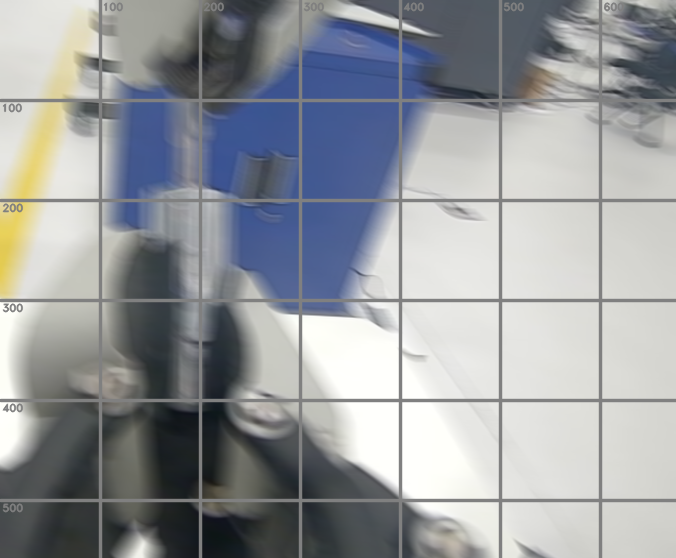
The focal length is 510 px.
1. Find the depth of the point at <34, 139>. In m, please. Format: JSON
{"value_m": 2.10}
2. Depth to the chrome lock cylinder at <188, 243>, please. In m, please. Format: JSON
{"value_m": 0.11}
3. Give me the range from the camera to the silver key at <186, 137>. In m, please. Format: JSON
{"value_m": 0.12}
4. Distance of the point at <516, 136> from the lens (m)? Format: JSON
{"value_m": 4.25}
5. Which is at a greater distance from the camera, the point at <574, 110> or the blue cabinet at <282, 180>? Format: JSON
{"value": "point at <574, 110>"}
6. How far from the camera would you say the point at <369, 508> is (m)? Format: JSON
{"value_m": 0.08}
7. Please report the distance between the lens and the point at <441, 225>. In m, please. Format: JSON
{"value_m": 2.59}
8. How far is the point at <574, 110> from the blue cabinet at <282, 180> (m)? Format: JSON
{"value_m": 5.28}
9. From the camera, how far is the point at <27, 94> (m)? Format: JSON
{"value_m": 2.55}
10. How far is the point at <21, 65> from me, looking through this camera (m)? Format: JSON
{"value_m": 2.96}
